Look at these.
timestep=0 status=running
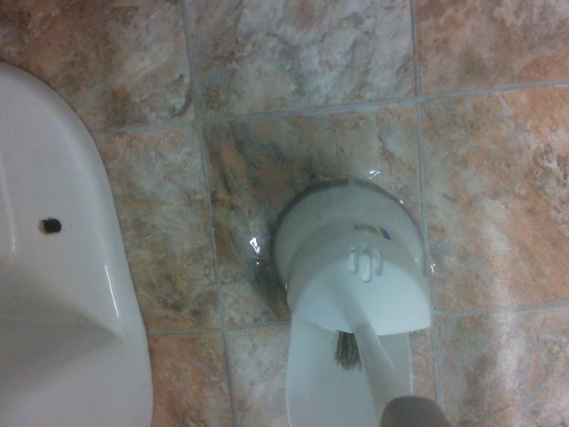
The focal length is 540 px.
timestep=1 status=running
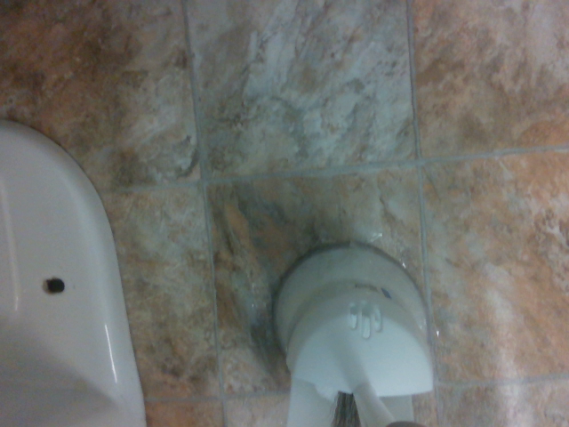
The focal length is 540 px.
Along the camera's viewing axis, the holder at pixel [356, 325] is 33.7 cm out.
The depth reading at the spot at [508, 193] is 47.0 cm.
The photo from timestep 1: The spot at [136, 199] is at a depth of 50.3 cm.
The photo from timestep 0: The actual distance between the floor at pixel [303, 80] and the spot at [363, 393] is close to 26.2 cm.
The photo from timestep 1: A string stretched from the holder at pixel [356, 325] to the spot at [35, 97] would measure 36.4 cm.
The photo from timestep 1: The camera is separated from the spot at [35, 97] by 50.2 cm.
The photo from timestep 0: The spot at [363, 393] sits 38.8 cm from the camera.
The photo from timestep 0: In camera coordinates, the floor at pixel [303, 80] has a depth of 47.3 cm.
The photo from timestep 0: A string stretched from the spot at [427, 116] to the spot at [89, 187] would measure 30.5 cm.
